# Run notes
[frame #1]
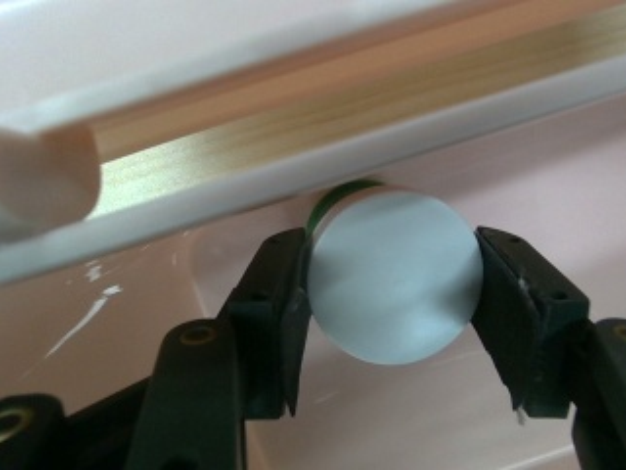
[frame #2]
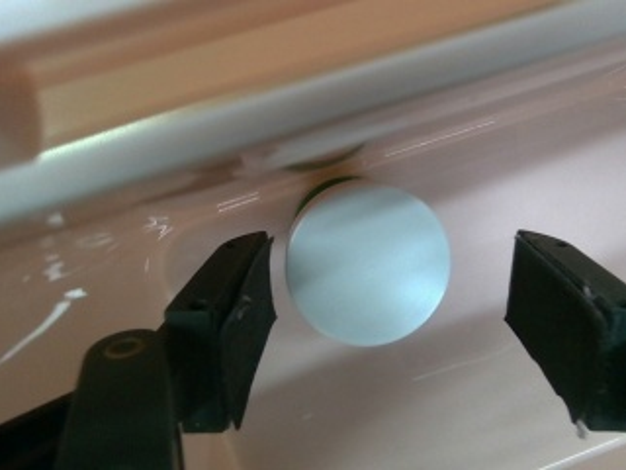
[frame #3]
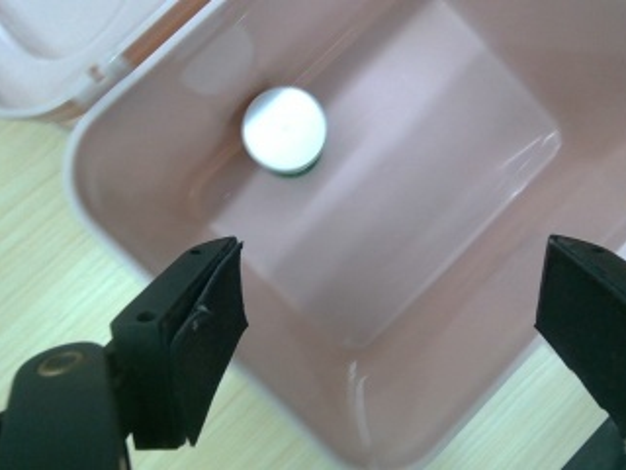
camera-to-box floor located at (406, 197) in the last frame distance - 26.2 centimetres.
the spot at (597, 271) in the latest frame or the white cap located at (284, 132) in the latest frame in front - The spot at (597, 271) in the latest frame.
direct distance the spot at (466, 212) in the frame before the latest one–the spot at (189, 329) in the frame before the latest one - 11.6 centimetres.
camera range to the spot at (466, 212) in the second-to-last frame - 15.4 centimetres.
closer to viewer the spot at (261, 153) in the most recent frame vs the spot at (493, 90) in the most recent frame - The spot at (261, 153) in the most recent frame.
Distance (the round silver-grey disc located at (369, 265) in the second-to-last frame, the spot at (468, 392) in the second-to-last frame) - 9.7 centimetres.
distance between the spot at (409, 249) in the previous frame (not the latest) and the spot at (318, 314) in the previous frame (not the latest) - 2.7 centimetres.
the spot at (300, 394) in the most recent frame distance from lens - 15.9 centimetres.
